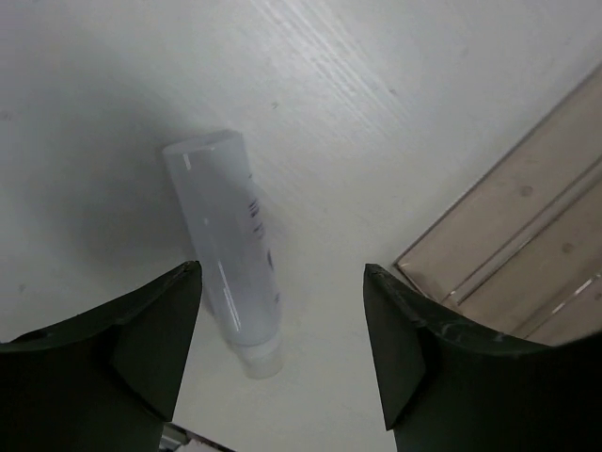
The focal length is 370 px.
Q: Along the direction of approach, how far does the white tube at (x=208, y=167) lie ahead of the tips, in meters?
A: Still 0.075 meters.
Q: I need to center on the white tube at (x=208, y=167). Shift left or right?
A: Pretty sure it's left.
